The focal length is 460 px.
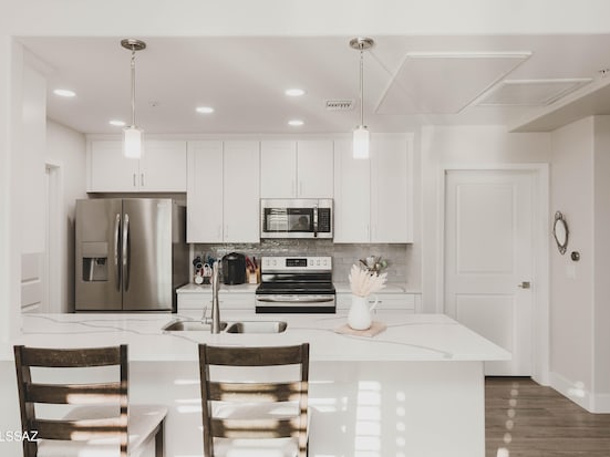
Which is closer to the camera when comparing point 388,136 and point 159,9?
point 159,9

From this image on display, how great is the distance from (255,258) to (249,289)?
0.56m

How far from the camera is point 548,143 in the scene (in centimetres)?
440

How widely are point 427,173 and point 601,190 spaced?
141 cm

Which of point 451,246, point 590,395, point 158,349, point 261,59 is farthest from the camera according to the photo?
point 451,246

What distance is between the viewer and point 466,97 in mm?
3268

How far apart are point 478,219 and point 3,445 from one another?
407 centimetres

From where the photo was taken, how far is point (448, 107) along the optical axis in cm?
359

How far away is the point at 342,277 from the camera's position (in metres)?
4.89

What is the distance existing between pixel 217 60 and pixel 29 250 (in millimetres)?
1450

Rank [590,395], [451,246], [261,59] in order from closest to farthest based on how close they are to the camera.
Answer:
[261,59], [590,395], [451,246]

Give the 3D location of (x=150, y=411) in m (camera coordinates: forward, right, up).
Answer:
(2.07, -0.70, -0.83)

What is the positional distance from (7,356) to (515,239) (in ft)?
13.8

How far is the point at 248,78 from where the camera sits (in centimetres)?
286

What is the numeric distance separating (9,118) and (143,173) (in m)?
2.34

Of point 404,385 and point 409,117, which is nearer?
point 404,385

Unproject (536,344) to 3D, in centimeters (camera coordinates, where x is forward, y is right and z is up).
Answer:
(445, 222, -112)

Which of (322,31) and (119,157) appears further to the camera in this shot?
(119,157)

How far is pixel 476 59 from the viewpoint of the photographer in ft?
8.07

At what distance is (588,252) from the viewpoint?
3.77m

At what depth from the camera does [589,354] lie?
3721 millimetres

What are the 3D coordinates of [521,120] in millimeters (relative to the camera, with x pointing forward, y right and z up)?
(4069, 1908, 955)

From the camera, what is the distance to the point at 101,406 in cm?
200
